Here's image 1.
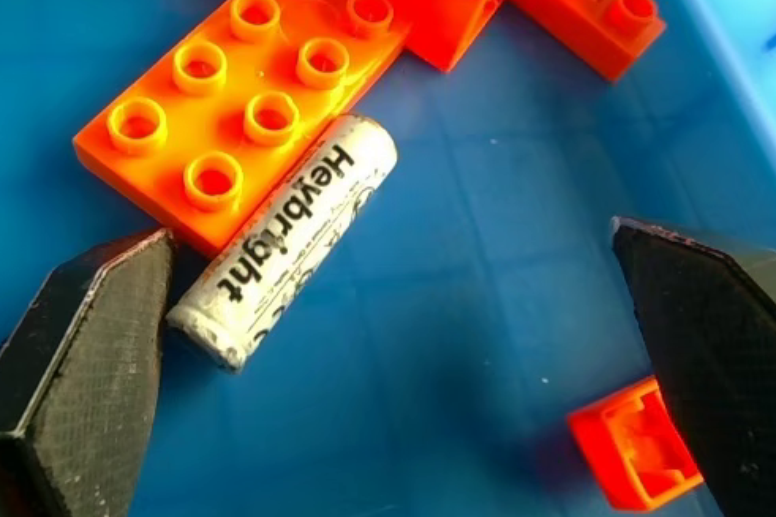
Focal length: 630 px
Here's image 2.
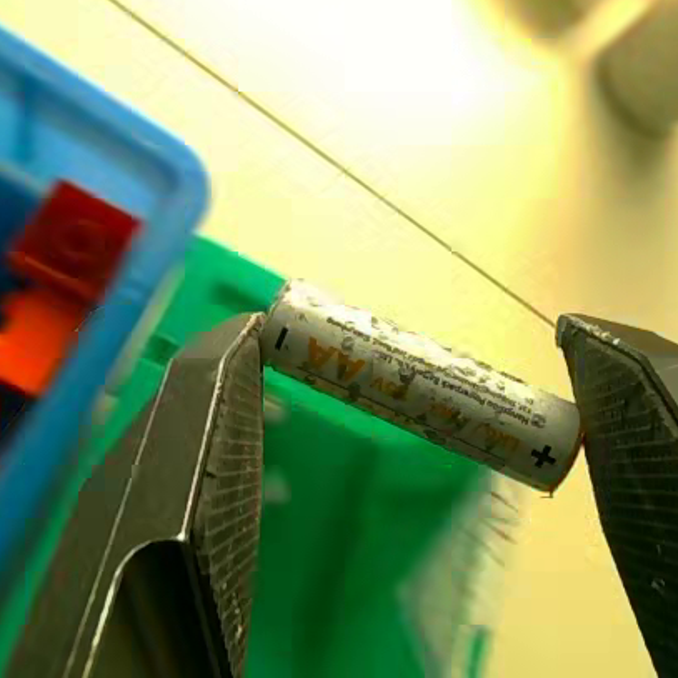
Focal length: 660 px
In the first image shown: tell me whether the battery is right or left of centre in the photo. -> left
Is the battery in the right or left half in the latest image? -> right
